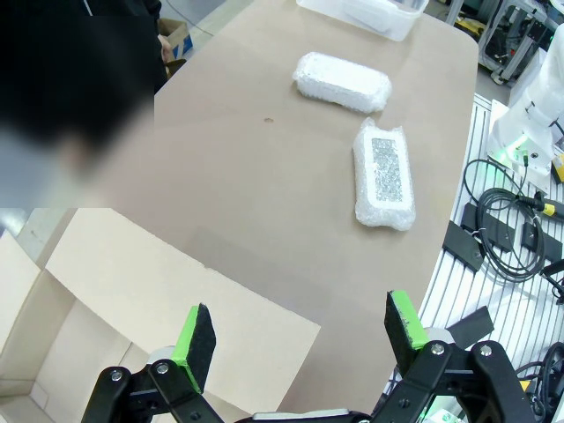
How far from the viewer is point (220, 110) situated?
55.2 centimetres

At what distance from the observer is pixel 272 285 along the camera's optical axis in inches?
17.78

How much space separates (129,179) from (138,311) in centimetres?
26.8

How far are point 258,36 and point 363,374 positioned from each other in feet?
2.29

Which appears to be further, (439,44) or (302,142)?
(439,44)

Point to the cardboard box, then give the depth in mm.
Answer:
(132,274), 336 mm

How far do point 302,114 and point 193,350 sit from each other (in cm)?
51.7

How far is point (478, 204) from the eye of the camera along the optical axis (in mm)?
655

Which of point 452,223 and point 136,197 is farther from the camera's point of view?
point 452,223

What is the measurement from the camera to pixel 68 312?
425 millimetres

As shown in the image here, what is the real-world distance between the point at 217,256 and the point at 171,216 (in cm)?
10.1

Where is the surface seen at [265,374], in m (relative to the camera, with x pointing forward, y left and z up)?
(0.310, 0.023, -0.158)

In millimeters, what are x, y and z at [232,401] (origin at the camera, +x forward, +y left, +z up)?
(297, 58, -185)

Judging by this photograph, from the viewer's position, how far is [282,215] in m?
0.49

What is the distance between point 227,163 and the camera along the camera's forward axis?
514mm

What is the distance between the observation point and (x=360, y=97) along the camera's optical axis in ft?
1.71

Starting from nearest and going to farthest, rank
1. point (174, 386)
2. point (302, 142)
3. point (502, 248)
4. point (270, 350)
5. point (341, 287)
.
point (174, 386), point (270, 350), point (341, 287), point (302, 142), point (502, 248)

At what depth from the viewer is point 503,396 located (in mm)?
66
